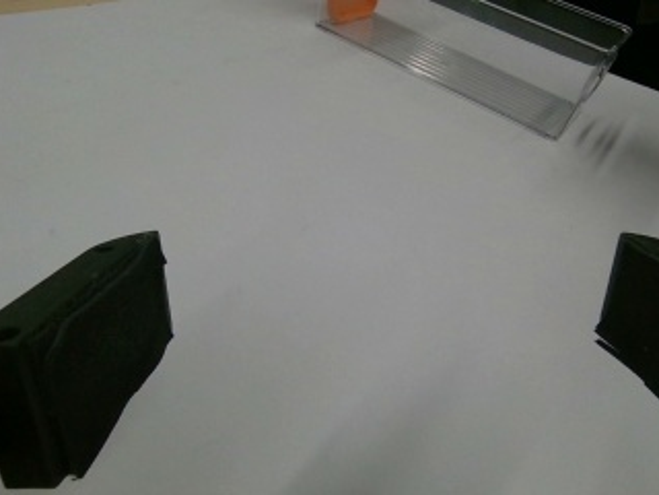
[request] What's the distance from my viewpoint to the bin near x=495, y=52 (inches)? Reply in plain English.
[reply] 13.5 inches, roughly.
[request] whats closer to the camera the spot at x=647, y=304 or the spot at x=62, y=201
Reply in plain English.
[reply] Closer: the spot at x=647, y=304
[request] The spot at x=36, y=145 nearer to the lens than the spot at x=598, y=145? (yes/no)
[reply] Yes.
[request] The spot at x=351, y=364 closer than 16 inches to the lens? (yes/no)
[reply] Yes.
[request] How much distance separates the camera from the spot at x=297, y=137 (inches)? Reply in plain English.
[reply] Around 11.4 inches.
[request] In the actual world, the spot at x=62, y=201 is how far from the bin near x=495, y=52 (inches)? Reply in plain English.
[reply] Around 12.3 inches, point to point.
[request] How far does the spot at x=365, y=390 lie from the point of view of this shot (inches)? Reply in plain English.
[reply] 6.7 inches or so.
